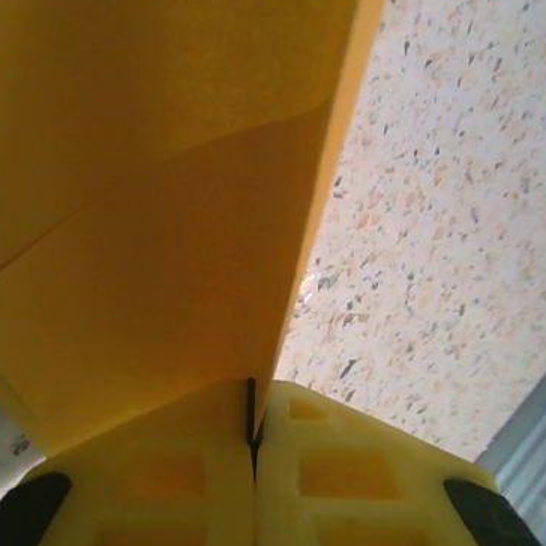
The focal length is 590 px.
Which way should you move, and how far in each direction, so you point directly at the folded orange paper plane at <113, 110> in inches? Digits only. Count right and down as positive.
-0.8, -1.8
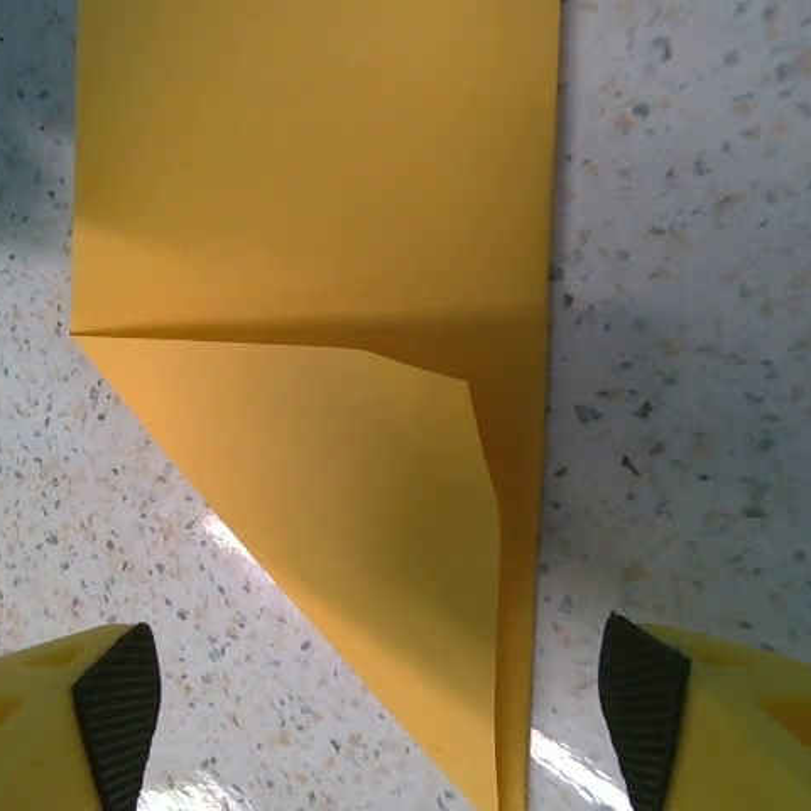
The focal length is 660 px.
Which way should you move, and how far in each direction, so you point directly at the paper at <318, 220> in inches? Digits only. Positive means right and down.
-0.5, -1.8
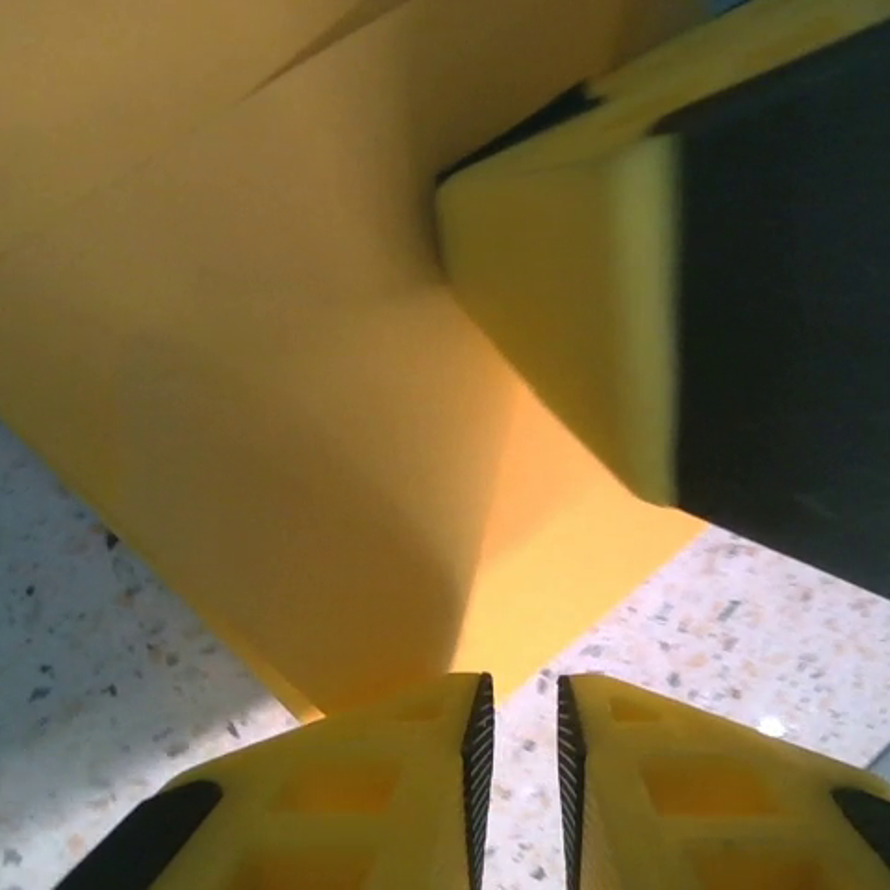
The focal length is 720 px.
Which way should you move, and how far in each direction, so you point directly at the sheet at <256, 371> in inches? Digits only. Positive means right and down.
-1.2, -1.7
